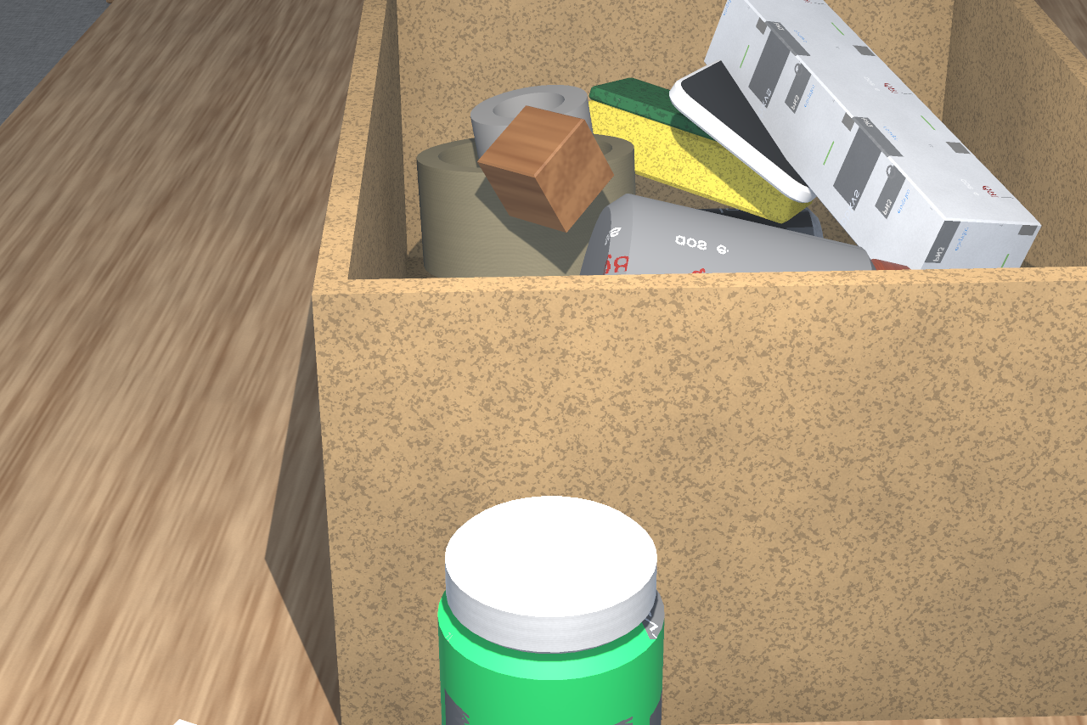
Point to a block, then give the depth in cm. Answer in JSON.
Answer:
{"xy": [546, 168], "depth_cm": 71.7}

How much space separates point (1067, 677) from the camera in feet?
2.13

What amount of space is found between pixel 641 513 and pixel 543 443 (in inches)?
1.66

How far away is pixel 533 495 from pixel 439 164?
22.8cm

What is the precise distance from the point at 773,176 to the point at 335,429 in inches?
10.50

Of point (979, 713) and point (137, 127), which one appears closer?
point (979, 713)

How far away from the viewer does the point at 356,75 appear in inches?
29.47

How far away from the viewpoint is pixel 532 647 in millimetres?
478

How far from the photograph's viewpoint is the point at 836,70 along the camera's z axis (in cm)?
78.3

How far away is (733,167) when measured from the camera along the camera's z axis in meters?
0.83

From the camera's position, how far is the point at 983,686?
2.132 ft

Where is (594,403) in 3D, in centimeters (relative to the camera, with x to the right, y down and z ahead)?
(1.6, 1.3, 59.2)

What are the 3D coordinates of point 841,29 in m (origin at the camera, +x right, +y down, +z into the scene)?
(0.131, -0.147, 0.824)

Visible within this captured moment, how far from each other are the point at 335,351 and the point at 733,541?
0.15 metres

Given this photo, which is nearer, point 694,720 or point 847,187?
point 694,720

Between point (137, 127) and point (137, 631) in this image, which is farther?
point (137, 127)

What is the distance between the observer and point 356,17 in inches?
54.15

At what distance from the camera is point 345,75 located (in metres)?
1.26
